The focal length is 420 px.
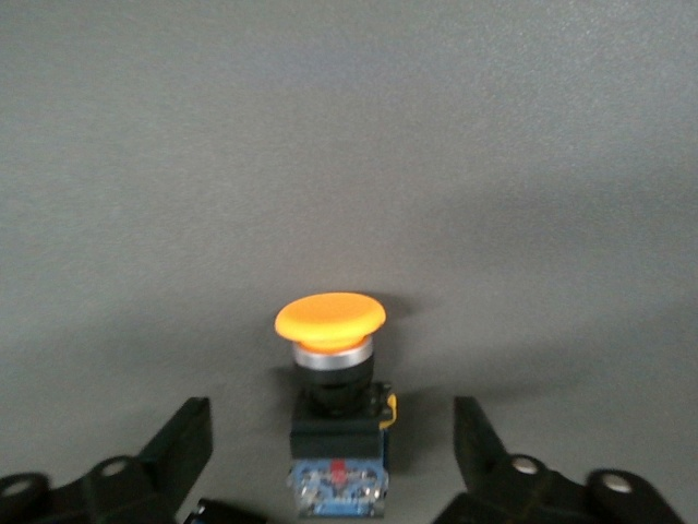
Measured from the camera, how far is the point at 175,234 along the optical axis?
0.174 m

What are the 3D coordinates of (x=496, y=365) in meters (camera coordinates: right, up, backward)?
(0.060, -0.042, -0.173)

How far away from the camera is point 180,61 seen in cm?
16.3

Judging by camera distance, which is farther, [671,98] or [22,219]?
[22,219]

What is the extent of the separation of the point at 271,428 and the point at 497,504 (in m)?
0.122

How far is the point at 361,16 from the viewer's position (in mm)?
155

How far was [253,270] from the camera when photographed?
0.573 ft

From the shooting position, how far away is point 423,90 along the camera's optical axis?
0.158 meters

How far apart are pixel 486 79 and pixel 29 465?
0.263 meters

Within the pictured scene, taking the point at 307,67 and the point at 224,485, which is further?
the point at 224,485

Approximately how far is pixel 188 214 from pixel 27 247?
7.4cm

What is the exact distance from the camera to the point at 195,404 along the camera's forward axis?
0.142m

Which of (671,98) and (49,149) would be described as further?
(49,149)

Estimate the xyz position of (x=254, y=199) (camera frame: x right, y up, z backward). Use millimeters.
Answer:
(-39, 26, -170)

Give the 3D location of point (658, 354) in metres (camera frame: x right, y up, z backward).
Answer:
(0.123, -0.036, -0.167)

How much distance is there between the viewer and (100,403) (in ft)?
0.622

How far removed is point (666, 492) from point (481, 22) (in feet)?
0.671

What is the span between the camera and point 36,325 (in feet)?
0.609

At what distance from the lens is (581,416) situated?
0.174 m

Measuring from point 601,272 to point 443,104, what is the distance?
0.294 ft

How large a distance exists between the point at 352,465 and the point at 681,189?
0.524 ft
